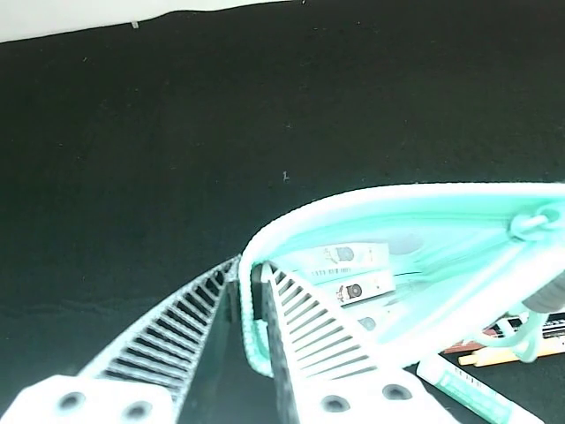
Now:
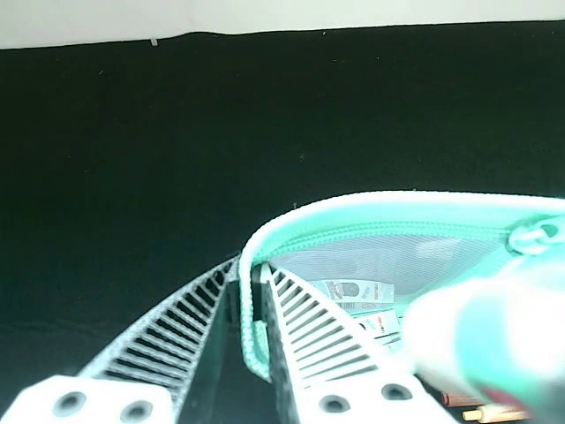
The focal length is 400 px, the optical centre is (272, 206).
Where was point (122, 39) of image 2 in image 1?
[103, 24]
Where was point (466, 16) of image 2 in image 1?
out of view
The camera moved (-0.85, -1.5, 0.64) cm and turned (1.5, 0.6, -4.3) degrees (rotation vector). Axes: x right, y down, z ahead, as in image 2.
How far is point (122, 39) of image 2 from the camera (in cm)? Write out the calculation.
Same point in image 1: (103, 24)
Lens distortion: small
With the camera's turn undone = (103, 24) rotated by (-1.5, -0.6, 4.3) degrees = (114, 24)
Shift in y = 24 - 39 = -15 px
Pixels from centre = 24 - 206 = -182 px
Depth = (focal length * move down - pixels from centre * move ahead) / shift = (400 * (-1.5) - (-182) * 0.64) / (-15) = (-600 - (-116.48)) / (-15) = -483.52 / (-15) = 32.2 cm
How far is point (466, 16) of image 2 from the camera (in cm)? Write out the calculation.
Same point in image 1: out of view, so can't triangulate
Estimated depth ≈ 32.4 cm
